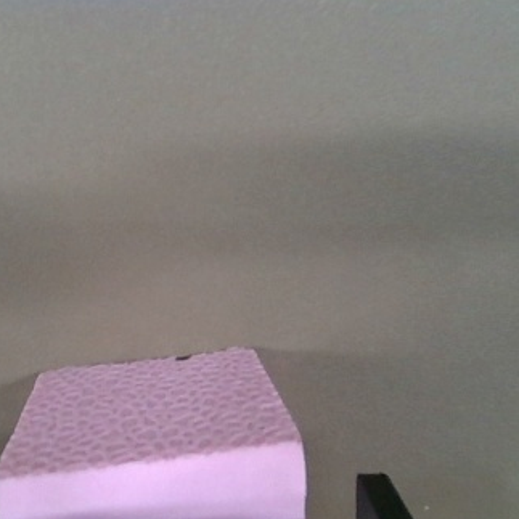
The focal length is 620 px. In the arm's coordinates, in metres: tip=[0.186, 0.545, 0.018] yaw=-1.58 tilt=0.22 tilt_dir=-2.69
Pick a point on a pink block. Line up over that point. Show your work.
Pink block: pixel (151, 479)
Spot straight below the gripper: (176, 484)
Offset right in the picture ≈ -0.005 m
Offset up in the picture ≈ 0.028 m
Picture right, in the arm's axes = (cos(yaw), sin(yaw)) = (cos(-1.58), sin(-1.58)) = (-0.009, -1.000)
Picture up, in the arm's axes = (-sin(yaw), cos(yaw)) = (1.000, -0.009)
Move = offset right * picture right + offset up * picture up = -0.005 * (-0.009, -1.000) + 0.028 * (1.000, -0.009) = (0.028, 0.005) m
Goal = tip + move = (0.186, 0.545) + (0.028, 0.005) = (0.214, 0.550) m
Length of the move = sqrt(0.028^2 + 0.005^2) = 0.028 m
Lined up before the move (within 0.02 m)? 0.028 >= 0.02, so no
